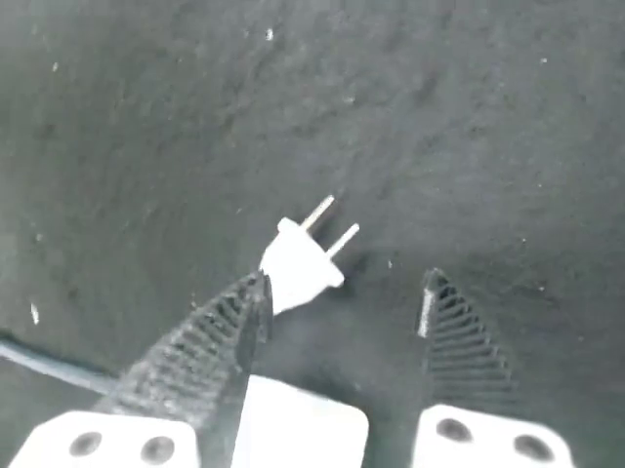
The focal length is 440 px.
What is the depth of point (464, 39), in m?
0.14
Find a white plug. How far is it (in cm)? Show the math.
Location: (300, 268)
Edge pixels: (292, 220), (325, 288)
Apparent span = sqrt((325 - 292)^2 + (288 - 220)^2) = 76 px
True span ≈ 2.4 cm
Distance = focal length * true span / apparent span = 440 * 2.4 / 76 = 13.9 cm
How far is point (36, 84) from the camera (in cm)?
15.3
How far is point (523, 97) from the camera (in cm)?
13.3
